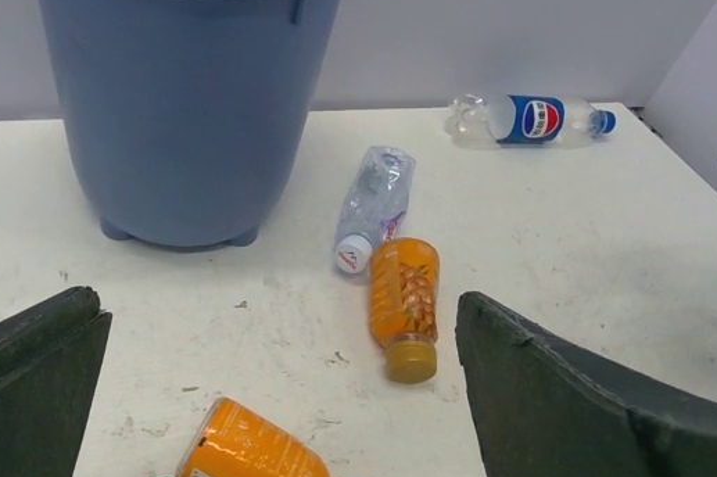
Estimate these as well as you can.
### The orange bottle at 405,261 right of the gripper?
Yes.

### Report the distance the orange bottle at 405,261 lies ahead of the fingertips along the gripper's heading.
The orange bottle at 405,261 is 8.7 inches ahead.

